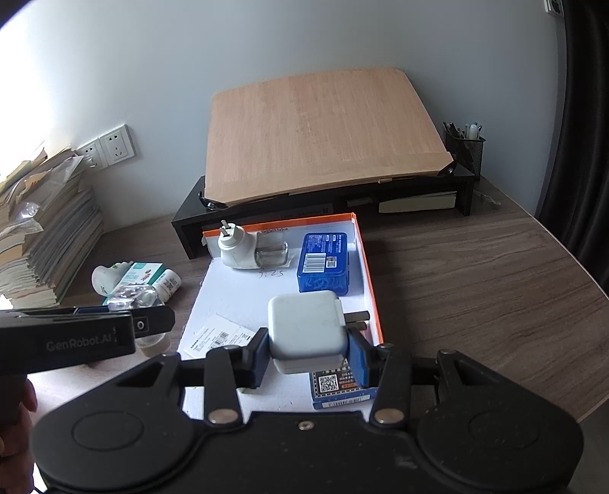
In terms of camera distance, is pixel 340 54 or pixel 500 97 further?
pixel 500 97

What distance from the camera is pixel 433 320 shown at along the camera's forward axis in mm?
284

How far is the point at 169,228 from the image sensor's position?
551 millimetres

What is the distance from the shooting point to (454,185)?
1.349 feet

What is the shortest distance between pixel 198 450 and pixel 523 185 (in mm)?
901

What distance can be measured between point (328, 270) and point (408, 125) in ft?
0.95

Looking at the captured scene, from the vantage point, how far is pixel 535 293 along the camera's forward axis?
27.5 cm

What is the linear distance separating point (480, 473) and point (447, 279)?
1.072 feet

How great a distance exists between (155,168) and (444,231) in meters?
0.60

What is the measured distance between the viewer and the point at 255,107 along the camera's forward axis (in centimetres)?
44.3

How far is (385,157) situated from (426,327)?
0.24 m

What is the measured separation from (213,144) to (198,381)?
1.437 feet

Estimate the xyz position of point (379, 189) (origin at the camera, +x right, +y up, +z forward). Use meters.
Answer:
(0.103, 0.110, 0.385)

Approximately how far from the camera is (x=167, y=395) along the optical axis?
0.07 m

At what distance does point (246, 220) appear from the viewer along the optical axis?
0.43 metres

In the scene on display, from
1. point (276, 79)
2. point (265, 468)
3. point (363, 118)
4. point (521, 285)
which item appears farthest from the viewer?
point (276, 79)

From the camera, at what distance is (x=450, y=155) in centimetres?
36.9

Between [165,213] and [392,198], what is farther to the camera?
[165,213]

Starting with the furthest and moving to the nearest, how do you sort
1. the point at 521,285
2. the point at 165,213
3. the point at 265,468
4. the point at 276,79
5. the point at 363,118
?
the point at 165,213
the point at 276,79
the point at 363,118
the point at 521,285
the point at 265,468

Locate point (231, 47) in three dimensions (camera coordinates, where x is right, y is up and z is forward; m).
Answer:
(-0.144, 0.422, 0.412)

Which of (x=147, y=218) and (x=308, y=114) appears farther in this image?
(x=147, y=218)

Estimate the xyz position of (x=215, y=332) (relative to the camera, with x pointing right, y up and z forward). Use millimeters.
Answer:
(-96, -69, 281)

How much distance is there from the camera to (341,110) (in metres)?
0.42
